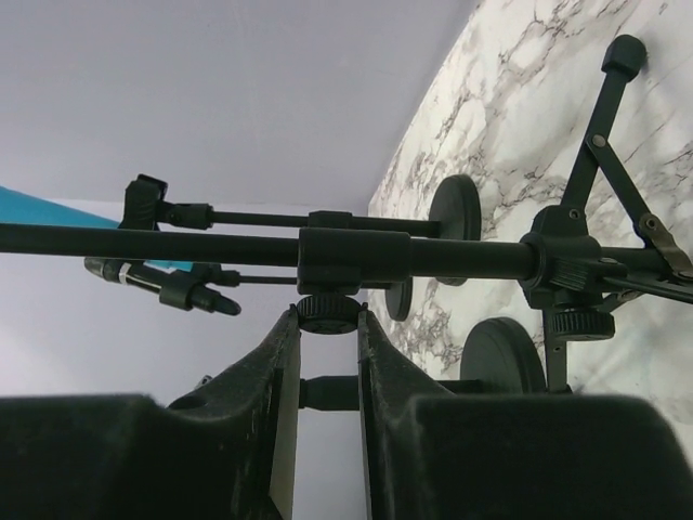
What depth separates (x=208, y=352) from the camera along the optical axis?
935 mm

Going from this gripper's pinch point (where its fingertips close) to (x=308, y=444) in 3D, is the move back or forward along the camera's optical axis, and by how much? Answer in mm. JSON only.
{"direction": "back", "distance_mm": 65}

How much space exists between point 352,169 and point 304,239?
0.704 meters

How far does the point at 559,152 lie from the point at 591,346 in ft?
0.392

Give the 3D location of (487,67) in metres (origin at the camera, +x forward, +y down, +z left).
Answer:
(0.373, -0.172, -0.122)

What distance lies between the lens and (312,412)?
9.1 cm

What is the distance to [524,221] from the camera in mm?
302

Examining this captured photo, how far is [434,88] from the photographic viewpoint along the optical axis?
0.525 m

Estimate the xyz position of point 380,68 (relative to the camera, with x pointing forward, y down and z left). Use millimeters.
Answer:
(532, -243, -39)

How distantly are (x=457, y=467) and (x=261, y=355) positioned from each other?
0.250 feet

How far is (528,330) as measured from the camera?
29.1cm

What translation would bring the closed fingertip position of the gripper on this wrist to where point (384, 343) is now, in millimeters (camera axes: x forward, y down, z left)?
(-40, 1, -15)

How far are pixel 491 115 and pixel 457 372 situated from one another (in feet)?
0.788

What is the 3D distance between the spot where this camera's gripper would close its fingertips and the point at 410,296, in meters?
0.451

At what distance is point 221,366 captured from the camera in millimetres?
932

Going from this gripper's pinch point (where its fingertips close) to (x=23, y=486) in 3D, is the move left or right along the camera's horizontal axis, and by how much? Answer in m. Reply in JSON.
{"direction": "left", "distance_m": 0.017}

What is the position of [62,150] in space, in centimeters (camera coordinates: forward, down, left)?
(75.8, -20.2, 51.8)

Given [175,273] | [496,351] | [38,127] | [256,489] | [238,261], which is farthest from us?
[38,127]

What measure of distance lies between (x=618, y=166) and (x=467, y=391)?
192mm

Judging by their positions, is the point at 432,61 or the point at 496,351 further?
the point at 432,61

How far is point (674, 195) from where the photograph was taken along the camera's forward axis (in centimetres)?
18.1

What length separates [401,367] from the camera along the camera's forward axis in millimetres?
90

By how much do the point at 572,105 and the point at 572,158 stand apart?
0.105 feet

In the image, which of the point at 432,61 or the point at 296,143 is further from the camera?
the point at 296,143

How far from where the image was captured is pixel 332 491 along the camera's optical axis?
0.857 metres

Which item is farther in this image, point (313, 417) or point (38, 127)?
point (38, 127)

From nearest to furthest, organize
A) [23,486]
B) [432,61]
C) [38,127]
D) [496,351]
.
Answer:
[23,486] < [496,351] < [432,61] < [38,127]
